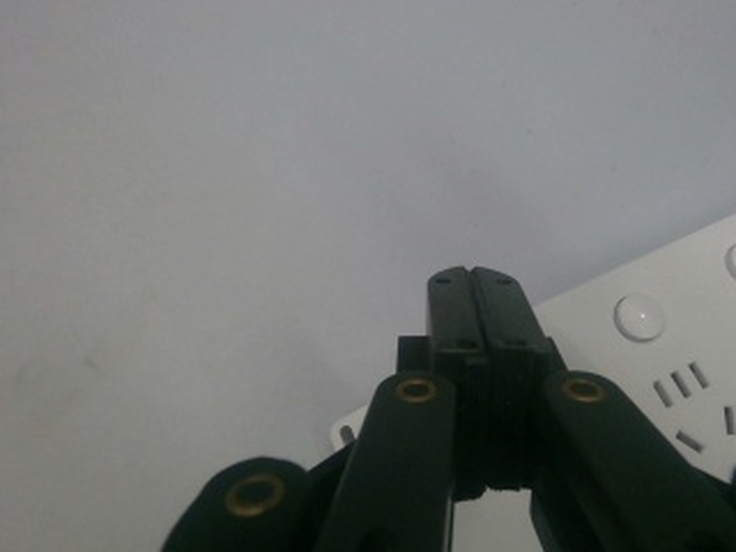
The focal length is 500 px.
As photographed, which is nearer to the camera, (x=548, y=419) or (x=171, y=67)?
(x=548, y=419)

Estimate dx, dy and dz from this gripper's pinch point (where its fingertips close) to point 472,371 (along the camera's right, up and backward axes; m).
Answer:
(-0.004, -0.007, 0.039)

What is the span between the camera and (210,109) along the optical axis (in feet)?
0.73

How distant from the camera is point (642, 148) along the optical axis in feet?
0.65

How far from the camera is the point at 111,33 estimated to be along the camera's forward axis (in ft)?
0.79

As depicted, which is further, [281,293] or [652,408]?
[281,293]

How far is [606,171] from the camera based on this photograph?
0.20 metres

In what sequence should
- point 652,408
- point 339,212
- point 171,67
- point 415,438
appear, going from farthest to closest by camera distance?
point 171,67
point 339,212
point 652,408
point 415,438

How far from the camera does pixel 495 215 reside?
19.3 centimetres

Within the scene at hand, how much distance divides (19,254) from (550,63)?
23.2 centimetres

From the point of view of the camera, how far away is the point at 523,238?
188 mm

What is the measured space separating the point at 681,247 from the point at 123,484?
0.642ft

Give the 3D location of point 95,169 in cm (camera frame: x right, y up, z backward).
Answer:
(-11.1, 4.4, -21.5)

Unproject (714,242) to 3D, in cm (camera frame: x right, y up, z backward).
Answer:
(11.1, 1.1, -14.9)

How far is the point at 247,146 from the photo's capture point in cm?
21.3

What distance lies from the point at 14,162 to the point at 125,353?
100 mm

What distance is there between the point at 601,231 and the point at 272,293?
0.13m

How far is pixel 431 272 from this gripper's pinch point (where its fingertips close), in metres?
0.08

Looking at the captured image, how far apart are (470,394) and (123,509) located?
14.5cm

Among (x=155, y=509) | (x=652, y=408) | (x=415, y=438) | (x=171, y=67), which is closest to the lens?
(x=415, y=438)

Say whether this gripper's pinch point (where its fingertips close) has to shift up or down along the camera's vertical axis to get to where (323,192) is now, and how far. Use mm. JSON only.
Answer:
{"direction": "up", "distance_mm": 40}

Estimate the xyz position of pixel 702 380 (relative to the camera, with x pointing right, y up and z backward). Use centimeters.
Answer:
(9.6, -3.0, -13.4)

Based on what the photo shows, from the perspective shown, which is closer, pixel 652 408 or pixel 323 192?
pixel 652 408

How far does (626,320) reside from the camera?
0.14m

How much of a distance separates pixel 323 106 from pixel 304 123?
0.01 metres

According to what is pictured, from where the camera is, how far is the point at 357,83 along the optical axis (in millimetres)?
221

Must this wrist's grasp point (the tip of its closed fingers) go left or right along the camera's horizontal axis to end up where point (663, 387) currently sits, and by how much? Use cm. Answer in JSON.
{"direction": "right", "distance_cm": 6.4}
